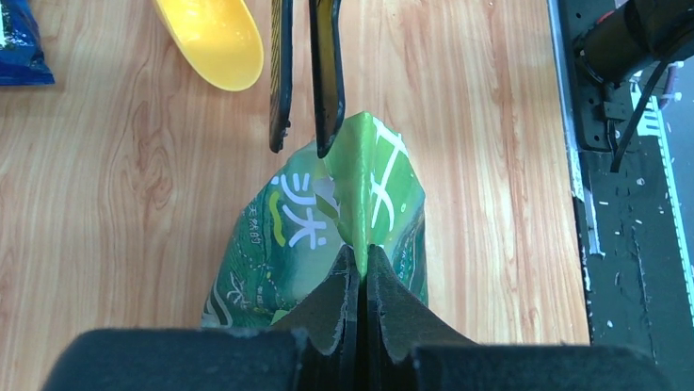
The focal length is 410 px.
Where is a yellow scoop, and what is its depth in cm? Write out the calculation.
Location: (200, 5)
Endpoints: (176, 44), (246, 7)
Size in the image = sqrt((246 - 176)^2 + (44 - 7)^2) = 79 px
Real size: about 5.7 cm
Distance from the camera = focal length * real size / size in the image = 410 * 5.7 / 79 = 29.6 cm
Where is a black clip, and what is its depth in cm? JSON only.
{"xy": [325, 62], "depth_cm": 10.4}
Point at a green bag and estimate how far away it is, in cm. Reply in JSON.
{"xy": [338, 199], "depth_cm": 14.1}
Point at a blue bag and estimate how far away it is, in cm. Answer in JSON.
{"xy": [0, 39], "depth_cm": 23.6}
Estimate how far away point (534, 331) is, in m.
0.348
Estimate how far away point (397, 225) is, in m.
0.155
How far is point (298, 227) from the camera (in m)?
0.166
